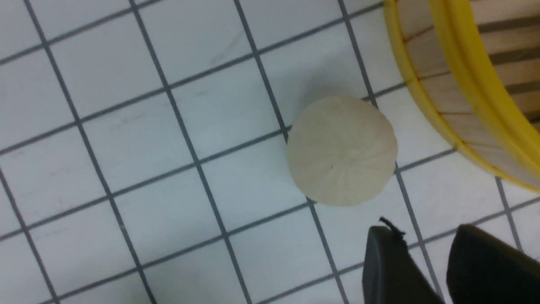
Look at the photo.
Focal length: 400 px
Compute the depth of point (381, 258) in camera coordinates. about 97 mm
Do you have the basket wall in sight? yep
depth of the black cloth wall This image doesn't seem to have a black cloth wall in it.
